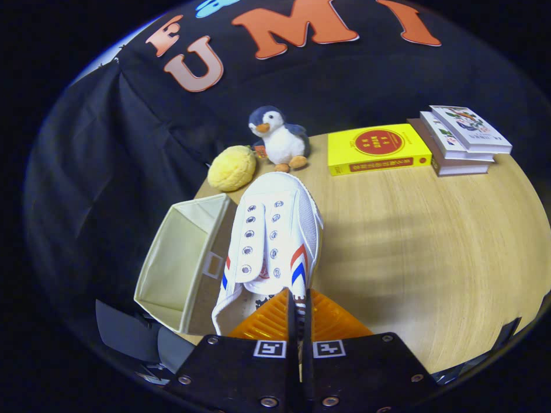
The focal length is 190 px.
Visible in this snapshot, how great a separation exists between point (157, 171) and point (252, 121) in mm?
743

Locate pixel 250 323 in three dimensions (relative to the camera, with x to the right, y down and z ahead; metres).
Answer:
(-0.016, 0.074, 0.088)

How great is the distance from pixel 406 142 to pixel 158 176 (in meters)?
1.132

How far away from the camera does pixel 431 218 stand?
0.274 meters

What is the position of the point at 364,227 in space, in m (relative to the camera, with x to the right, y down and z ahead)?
(0.171, 0.046, 0.337)

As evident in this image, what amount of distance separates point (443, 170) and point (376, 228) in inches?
8.94

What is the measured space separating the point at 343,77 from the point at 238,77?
1.284 ft

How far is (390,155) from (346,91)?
0.333 metres

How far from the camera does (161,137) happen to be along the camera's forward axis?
2.889 feet

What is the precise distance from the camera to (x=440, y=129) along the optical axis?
31.5 centimetres

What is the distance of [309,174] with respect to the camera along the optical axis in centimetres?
51.2

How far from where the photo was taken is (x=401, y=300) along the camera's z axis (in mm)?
219

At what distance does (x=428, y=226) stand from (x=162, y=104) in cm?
125.3

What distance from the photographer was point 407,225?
0.963 ft

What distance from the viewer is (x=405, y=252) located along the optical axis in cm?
26.7

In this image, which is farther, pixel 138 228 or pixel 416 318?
pixel 138 228

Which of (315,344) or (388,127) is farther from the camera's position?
(388,127)

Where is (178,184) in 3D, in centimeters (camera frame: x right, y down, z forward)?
(-57.0, -15.0, 101.6)

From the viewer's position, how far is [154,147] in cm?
87.1

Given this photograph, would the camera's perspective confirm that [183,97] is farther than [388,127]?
Yes

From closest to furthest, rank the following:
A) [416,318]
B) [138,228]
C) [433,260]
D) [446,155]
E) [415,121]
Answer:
[416,318], [433,260], [446,155], [415,121], [138,228]

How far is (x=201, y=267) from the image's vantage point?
0.756ft

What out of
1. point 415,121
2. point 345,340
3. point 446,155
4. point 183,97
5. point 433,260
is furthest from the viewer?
point 183,97
